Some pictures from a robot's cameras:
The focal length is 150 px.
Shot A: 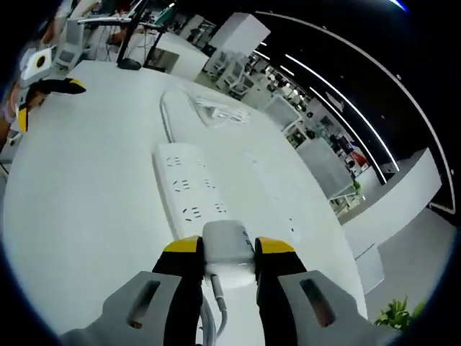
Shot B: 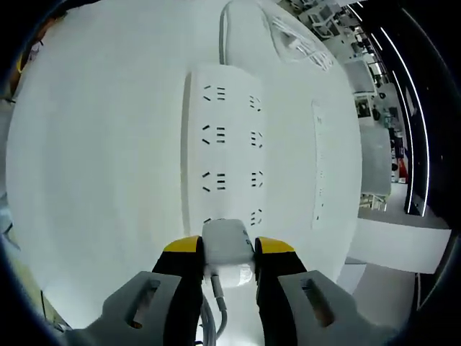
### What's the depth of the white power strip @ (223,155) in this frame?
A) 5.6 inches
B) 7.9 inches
A

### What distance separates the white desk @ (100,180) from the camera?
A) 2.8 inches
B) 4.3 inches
B

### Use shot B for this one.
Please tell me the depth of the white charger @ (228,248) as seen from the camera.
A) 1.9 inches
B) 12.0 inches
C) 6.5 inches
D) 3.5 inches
D

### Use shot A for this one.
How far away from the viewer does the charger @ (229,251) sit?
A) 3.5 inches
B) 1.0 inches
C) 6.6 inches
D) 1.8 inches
A

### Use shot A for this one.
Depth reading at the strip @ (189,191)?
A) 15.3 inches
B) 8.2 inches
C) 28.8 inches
B

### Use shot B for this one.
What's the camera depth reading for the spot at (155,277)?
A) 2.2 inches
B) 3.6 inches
A

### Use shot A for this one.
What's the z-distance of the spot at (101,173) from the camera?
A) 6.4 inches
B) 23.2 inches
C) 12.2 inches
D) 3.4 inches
A

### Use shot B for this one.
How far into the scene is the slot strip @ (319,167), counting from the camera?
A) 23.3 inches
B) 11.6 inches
B

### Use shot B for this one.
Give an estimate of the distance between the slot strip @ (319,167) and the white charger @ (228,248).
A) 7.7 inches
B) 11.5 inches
B

